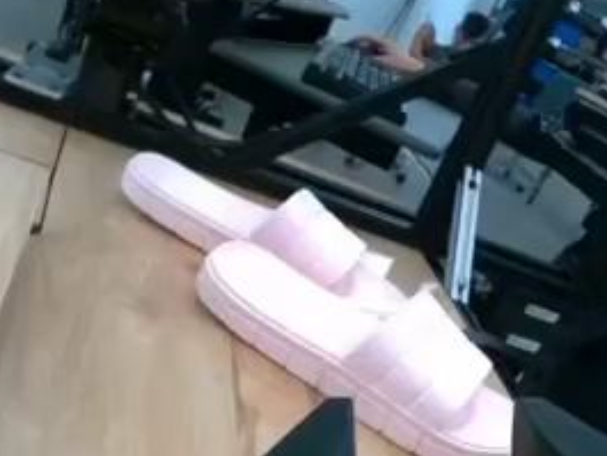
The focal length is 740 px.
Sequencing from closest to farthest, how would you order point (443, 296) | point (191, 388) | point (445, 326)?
point (191, 388), point (445, 326), point (443, 296)

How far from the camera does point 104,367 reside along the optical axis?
387 millimetres

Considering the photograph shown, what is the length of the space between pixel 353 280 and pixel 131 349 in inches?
10.34

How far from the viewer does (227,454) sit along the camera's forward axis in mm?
361

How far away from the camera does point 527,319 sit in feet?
2.734

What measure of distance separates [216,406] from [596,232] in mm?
632

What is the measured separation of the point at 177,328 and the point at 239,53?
2.295 feet

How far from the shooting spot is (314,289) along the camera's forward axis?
0.516 m

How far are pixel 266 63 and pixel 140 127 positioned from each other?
0.381m

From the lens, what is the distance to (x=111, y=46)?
72.0 centimetres

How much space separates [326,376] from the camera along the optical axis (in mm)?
454

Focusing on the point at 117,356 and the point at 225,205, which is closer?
the point at 117,356

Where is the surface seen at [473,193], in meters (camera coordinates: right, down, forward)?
(0.183, -0.036, 0.791)

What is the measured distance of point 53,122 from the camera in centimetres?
69.8

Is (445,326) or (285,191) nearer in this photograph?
(445,326)

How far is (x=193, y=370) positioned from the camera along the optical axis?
0.418m

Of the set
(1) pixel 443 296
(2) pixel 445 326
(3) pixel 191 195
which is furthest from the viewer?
(1) pixel 443 296

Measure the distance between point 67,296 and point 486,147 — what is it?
509mm

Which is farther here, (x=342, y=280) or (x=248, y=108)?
(x=248, y=108)

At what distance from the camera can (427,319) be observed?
1.525ft

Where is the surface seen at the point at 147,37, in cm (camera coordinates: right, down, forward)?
(-14.2, -17.4, 71.6)

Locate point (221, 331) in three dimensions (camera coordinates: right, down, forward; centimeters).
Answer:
(-5.1, 6.5, 46.9)

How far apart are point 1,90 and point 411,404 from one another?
0.481 meters
